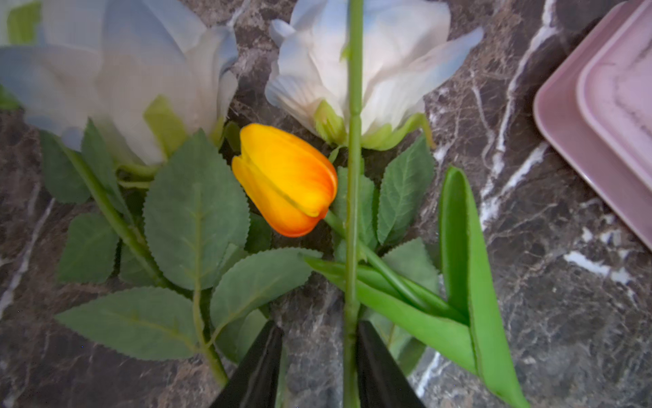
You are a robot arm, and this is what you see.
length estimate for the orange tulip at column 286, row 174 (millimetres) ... 43
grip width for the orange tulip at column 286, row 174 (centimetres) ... 3.0
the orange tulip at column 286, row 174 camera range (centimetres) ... 8.1
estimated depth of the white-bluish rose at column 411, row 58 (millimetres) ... 82
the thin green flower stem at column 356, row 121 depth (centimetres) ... 8.5
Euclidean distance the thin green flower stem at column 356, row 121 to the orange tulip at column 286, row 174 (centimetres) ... 3.2
